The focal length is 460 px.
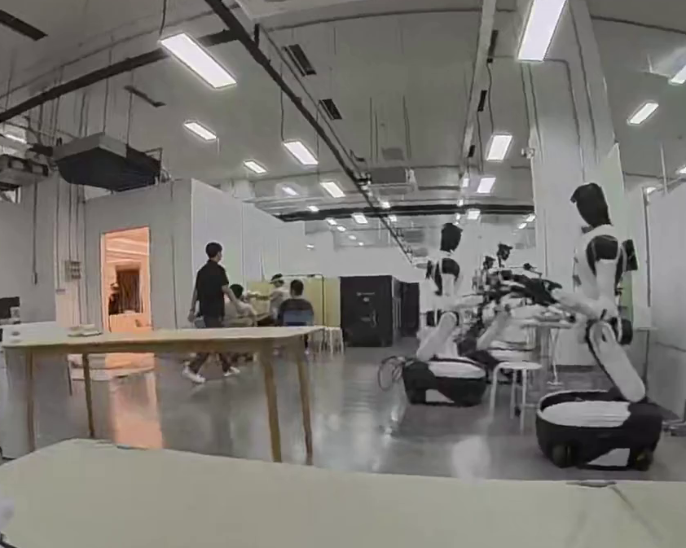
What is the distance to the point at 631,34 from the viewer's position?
572.4 centimetres

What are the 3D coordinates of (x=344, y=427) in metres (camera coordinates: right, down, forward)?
(0.015, 1.121, 3.250)

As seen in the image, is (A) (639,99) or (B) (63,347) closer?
(B) (63,347)

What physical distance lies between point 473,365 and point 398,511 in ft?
10.26

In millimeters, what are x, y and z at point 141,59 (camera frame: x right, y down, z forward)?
(-2155, -2513, 4595)

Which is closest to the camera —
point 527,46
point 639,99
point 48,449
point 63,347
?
point 48,449

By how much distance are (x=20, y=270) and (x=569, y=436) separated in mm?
8279

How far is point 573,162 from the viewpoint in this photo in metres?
5.54

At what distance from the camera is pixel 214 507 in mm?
819

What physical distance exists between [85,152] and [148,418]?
449.4 cm

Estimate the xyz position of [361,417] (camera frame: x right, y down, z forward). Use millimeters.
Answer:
(153, 1128, 3535)

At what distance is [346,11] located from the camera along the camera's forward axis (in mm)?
6305

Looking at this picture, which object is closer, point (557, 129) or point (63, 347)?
point (63, 347)

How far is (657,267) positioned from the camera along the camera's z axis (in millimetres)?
3328

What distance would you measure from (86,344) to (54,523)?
1.57 metres

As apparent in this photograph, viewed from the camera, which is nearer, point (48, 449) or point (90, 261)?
point (48, 449)

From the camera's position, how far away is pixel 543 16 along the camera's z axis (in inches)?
140.93

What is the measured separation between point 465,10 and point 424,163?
12.564 feet

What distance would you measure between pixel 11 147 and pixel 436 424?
717.8 cm

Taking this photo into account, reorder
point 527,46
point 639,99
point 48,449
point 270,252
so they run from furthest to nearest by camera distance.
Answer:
point 270,252 → point 639,99 → point 527,46 → point 48,449

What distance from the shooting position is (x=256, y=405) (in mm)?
4161

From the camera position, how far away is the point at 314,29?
6743mm

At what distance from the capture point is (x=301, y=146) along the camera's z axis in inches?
305.49
